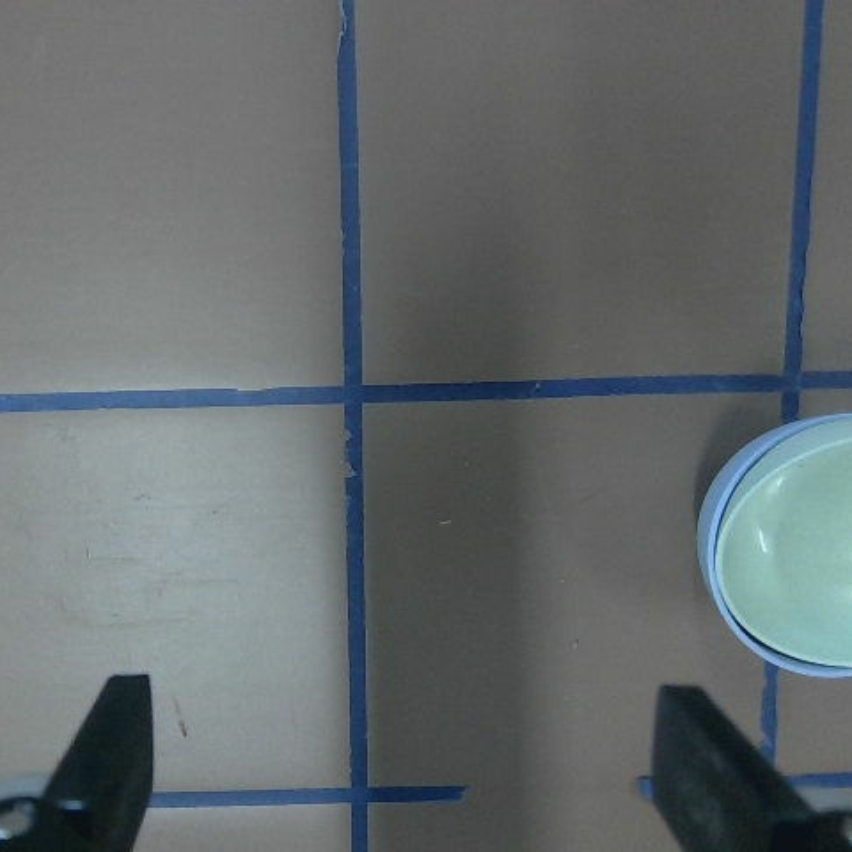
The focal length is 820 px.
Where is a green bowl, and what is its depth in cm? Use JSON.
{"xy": [796, 558], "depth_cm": 43.9}
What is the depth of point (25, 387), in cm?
45.9
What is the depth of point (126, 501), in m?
0.469
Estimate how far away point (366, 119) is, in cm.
43.6
